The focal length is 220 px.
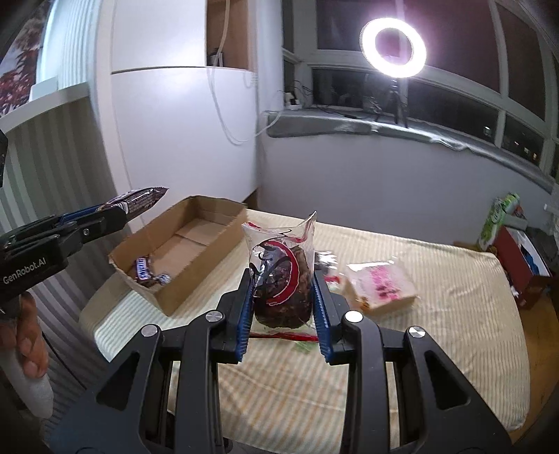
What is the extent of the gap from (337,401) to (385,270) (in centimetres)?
19.9

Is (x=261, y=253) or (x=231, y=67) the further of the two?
(x=231, y=67)

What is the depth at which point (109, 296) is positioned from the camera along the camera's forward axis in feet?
0.927

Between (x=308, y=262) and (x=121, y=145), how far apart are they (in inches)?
16.48

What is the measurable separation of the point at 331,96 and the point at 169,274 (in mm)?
1472

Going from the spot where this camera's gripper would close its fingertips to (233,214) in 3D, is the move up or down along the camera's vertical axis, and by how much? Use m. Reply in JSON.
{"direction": "up", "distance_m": 0.050}

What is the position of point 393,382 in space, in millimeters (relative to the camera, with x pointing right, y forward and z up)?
(135, 175, -192)

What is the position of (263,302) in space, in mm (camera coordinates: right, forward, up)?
(-8, 102, -41)

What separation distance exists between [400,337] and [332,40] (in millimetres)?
1638

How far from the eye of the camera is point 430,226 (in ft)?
2.523

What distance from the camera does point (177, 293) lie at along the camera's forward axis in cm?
27.2

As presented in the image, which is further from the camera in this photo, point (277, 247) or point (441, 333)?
point (441, 333)

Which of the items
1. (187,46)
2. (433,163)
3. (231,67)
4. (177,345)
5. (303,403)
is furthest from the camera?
(231,67)

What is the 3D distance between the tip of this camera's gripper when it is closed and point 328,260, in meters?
0.245

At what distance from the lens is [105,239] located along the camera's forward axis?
0.422 meters

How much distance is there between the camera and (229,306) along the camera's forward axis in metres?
0.088

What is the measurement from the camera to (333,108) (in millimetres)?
1293

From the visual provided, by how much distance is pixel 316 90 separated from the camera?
4.307ft

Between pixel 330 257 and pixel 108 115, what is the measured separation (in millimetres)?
492

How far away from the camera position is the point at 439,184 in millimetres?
668

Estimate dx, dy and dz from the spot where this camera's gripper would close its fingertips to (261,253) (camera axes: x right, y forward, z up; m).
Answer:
(-0.011, -0.016, 0.019)

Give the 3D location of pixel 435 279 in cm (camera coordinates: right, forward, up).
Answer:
(28.2, 30.5, -10.6)

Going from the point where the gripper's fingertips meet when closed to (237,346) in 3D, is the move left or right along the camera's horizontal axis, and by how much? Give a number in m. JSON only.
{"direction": "left", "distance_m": 0.017}

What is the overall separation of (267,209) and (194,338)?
0.972 meters

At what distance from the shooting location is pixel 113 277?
32.5 centimetres

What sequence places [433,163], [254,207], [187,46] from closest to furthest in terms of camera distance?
[187,46], [433,163], [254,207]

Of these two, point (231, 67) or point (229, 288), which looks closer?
point (229, 288)
